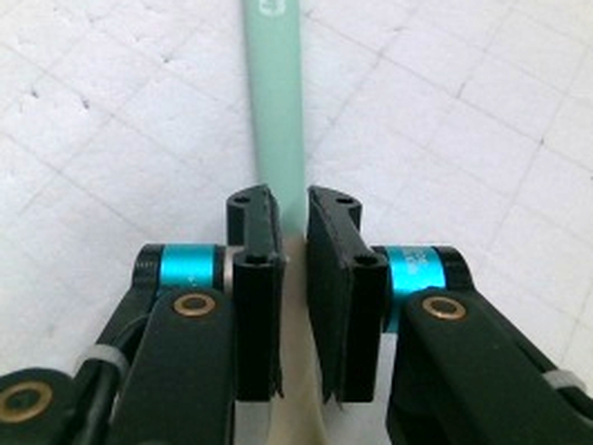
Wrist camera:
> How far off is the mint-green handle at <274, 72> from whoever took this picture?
12.8 cm.
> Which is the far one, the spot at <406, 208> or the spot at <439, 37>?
The spot at <439, 37>.
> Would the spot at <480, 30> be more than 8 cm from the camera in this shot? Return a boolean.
True
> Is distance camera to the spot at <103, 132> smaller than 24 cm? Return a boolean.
True
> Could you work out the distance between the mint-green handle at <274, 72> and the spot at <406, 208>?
4.9 cm.
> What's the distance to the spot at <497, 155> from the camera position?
13.1 cm.
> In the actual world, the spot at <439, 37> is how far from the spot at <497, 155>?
3.9 cm.
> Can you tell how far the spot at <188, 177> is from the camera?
11.8 cm.
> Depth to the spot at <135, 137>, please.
12.0 cm.
